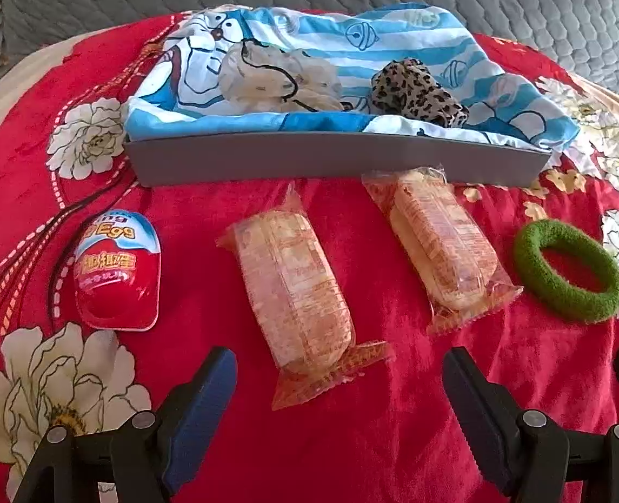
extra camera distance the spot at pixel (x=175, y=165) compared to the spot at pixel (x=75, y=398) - 61 mm.
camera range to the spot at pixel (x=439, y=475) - 111 mm.
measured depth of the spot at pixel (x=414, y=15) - 293 mm.
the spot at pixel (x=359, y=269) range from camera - 172 mm.
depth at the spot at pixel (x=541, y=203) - 206 mm.
